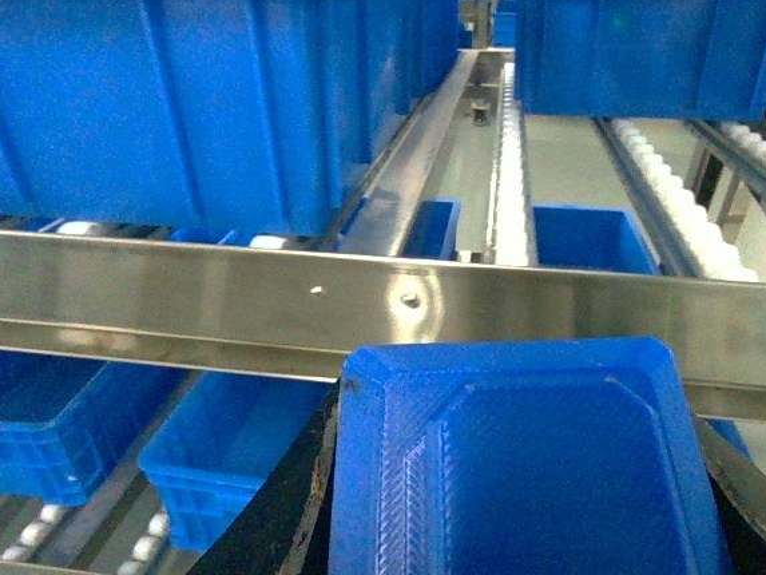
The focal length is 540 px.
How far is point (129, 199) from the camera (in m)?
0.389
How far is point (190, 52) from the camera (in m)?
0.326
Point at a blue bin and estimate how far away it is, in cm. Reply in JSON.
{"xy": [544, 455], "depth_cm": 6.5}
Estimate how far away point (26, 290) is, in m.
0.356
